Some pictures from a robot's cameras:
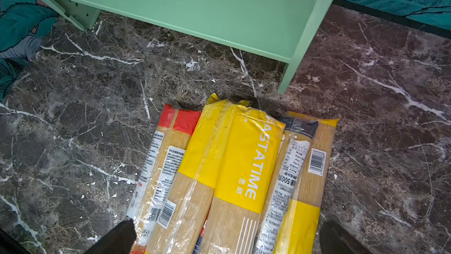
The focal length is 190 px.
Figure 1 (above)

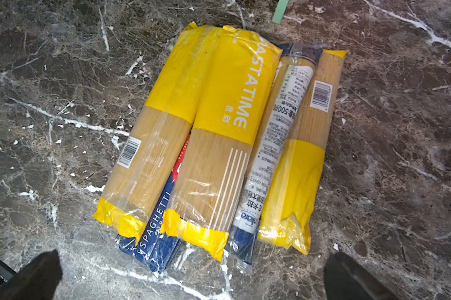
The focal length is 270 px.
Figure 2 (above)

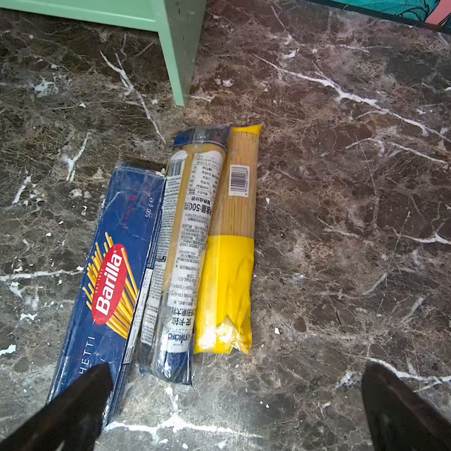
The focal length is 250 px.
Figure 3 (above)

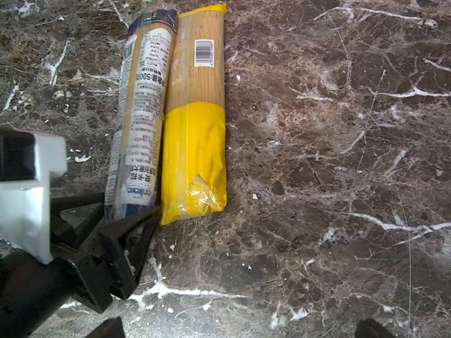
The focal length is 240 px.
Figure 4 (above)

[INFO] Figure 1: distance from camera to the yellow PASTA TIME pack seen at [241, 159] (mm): 299
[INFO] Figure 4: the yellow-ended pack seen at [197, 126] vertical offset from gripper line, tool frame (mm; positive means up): +33
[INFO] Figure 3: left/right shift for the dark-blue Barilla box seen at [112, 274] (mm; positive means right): -134
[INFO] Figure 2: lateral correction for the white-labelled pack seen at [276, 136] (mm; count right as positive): +109
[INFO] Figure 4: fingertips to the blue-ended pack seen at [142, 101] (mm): 255
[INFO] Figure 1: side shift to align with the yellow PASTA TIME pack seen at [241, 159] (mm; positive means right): +27
